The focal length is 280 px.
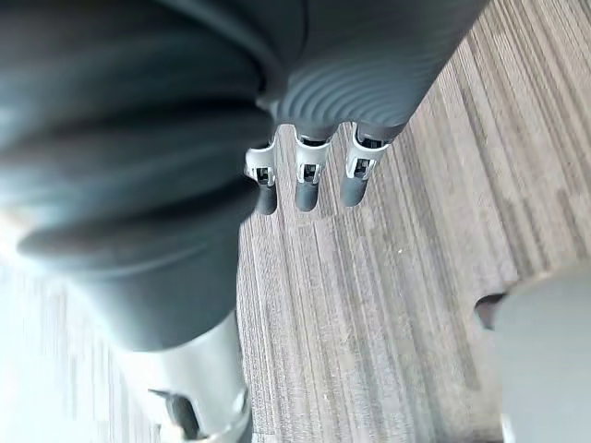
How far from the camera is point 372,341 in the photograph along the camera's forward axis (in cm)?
56.0

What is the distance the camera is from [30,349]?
1210 millimetres

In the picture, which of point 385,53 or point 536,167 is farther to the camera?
point 536,167

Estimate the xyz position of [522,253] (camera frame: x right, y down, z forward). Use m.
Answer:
(0.392, 0.033, 0.469)

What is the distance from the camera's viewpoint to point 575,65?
45.6 centimetres

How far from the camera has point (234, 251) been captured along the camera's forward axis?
0.067 m

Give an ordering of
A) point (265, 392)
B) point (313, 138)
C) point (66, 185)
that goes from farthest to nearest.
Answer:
1. point (265, 392)
2. point (313, 138)
3. point (66, 185)

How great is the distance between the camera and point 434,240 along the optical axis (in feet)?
1.737

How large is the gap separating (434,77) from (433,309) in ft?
1.722

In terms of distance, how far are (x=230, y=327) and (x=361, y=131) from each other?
100 millimetres

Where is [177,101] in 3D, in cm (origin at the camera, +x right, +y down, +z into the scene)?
(-1.8, -2.1, 4.5)

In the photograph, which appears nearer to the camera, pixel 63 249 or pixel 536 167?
pixel 63 249

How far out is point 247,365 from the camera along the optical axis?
0.688 meters

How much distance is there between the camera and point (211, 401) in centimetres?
7.2

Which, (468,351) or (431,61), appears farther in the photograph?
(468,351)

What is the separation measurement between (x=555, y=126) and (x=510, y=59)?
150 mm

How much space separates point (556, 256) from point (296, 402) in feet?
1.844

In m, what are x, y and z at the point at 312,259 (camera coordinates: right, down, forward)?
(0.054, 0.060, 0.638)

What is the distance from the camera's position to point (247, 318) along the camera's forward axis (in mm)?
703

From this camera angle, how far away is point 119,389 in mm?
896

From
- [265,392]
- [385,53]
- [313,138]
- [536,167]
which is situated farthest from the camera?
[265,392]

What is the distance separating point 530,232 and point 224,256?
0.582 meters

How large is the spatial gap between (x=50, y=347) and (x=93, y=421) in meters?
0.399
